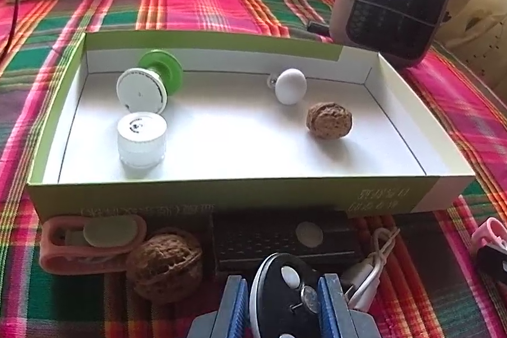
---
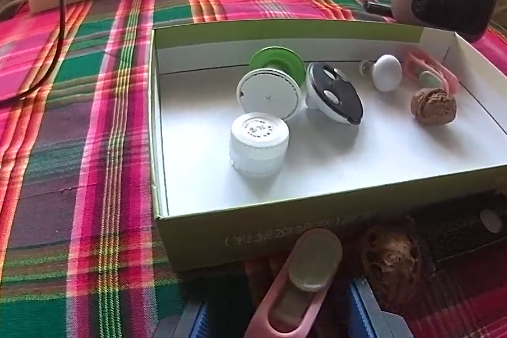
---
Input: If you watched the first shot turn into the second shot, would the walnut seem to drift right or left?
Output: Right.
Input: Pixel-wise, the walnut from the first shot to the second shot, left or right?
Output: Right.
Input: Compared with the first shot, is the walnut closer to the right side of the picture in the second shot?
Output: Yes.
